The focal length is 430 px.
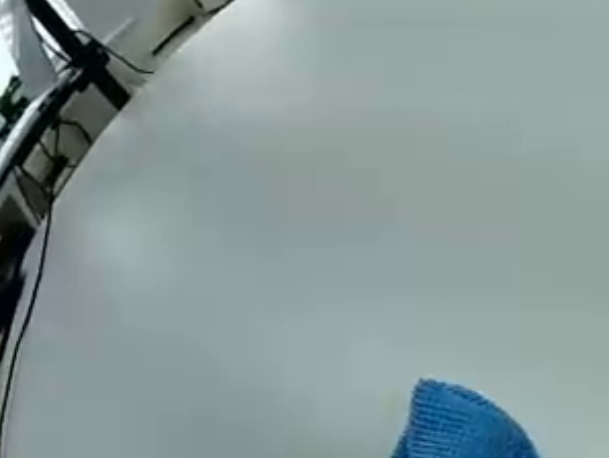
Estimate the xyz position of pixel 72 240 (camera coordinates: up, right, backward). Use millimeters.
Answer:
(4, -252, -415)

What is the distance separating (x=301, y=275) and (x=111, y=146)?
433 mm

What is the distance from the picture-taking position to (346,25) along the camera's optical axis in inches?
14.81

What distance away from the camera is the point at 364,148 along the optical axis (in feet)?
0.789

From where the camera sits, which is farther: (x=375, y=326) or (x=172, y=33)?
(x=172, y=33)

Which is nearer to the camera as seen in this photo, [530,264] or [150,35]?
[530,264]

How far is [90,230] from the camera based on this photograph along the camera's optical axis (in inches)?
15.59

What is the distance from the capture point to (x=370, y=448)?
0.138 meters

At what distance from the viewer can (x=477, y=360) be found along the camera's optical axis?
5.41 inches

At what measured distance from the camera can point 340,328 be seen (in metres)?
0.176

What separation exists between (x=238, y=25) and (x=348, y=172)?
445 mm

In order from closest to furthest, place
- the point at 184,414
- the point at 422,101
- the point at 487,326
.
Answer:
the point at 487,326, the point at 184,414, the point at 422,101

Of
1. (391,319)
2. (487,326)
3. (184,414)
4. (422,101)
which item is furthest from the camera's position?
(422,101)

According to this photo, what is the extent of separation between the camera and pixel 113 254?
331 mm

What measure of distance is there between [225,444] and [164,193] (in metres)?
0.220

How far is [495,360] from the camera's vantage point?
134 millimetres

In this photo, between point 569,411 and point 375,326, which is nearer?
point 569,411

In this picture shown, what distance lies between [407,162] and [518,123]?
61 millimetres

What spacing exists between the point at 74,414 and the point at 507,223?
0.962 ft

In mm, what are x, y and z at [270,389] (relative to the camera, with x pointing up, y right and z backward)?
(-67, -17, -176)

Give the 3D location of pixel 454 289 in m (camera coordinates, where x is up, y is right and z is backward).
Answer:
(-0.023, 0.059, -0.159)

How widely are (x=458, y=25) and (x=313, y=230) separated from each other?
0.203 metres

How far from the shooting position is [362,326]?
17.1cm
